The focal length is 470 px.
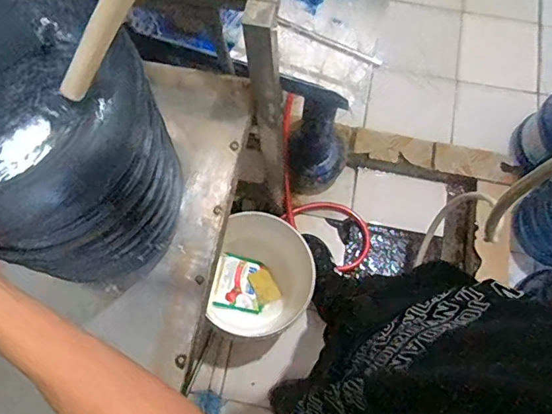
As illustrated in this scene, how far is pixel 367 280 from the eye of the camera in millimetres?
1458

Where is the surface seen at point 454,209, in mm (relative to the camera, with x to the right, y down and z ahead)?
(563, 9, 1488)

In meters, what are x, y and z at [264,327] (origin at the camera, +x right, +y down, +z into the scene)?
(-0.034, 0.367, 1.435)

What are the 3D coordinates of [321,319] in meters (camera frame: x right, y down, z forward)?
(0.136, 0.336, 1.407)

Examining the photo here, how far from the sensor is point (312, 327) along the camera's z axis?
1402 millimetres

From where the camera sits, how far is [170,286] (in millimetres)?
736

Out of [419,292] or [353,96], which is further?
[419,292]

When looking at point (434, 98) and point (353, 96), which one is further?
point (434, 98)

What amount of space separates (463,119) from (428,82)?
0.687 ft

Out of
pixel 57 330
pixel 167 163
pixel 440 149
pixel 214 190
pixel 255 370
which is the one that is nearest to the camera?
pixel 57 330

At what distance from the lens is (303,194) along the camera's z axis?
4.996ft

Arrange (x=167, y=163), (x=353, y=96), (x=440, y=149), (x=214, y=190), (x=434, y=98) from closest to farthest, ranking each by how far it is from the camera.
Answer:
(x=167, y=163), (x=214, y=190), (x=353, y=96), (x=440, y=149), (x=434, y=98)

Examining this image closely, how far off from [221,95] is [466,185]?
38.82 inches

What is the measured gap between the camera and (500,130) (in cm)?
180.0

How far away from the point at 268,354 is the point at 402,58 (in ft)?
3.730

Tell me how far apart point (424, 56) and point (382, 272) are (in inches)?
32.63

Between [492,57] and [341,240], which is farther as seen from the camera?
[492,57]

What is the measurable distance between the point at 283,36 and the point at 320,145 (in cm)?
54.0

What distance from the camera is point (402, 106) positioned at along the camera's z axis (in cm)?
184.1

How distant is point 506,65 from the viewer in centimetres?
187.5

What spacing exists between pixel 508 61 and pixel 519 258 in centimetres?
83.9

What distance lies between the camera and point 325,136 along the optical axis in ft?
4.703

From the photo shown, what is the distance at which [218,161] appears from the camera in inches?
31.83
